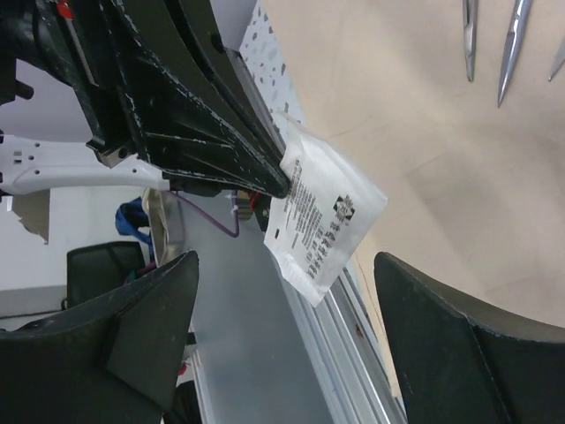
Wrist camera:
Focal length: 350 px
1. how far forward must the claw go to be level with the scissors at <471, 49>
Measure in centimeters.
19.5
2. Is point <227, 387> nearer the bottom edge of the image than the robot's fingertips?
yes
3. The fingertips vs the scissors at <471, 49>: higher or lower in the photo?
lower
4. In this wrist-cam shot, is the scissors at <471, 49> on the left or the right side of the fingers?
right
